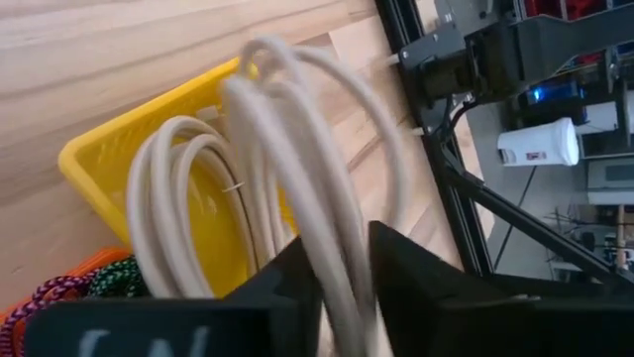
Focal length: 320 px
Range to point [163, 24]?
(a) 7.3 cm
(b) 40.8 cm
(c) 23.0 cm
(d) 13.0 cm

c

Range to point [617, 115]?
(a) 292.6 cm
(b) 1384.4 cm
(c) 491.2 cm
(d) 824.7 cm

a

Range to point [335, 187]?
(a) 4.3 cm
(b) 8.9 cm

b

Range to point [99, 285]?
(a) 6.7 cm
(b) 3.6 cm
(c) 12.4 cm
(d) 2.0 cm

c

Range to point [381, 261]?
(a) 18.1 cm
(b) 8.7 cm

b

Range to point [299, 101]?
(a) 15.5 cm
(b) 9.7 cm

b

